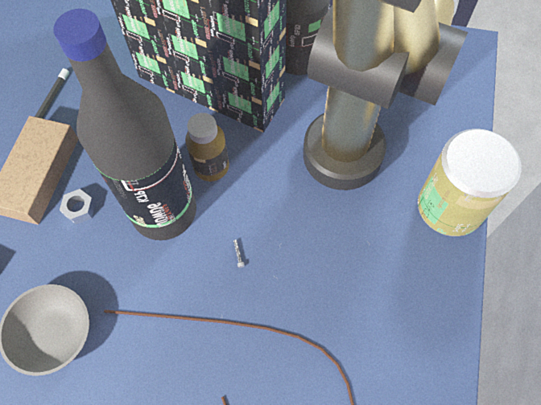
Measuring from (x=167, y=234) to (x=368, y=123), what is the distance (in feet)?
0.80

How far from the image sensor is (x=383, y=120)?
26.85 inches

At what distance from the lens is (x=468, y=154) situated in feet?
1.76

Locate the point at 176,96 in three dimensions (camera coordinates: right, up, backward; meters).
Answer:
(-0.118, 0.133, -0.701)

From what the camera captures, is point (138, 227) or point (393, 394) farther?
point (138, 227)

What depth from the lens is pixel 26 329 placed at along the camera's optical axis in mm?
578

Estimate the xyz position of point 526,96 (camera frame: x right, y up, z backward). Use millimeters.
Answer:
(743, 310, -1646)

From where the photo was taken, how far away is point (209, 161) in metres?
0.61

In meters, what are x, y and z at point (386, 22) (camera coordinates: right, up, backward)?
(0.082, 0.127, -0.398)

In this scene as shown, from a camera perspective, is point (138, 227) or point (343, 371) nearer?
point (343, 371)

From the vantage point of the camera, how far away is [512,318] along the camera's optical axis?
1.08m

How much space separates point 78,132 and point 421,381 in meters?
0.40

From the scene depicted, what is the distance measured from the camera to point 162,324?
0.58 metres

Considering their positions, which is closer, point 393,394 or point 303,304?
point 393,394

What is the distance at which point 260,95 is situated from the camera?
0.61 meters

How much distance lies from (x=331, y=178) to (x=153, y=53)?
250mm

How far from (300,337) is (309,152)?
0.20 meters

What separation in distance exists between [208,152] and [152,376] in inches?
9.33

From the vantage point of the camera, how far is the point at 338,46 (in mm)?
450

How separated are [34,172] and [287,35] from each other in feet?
1.07

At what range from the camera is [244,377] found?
22.12 inches
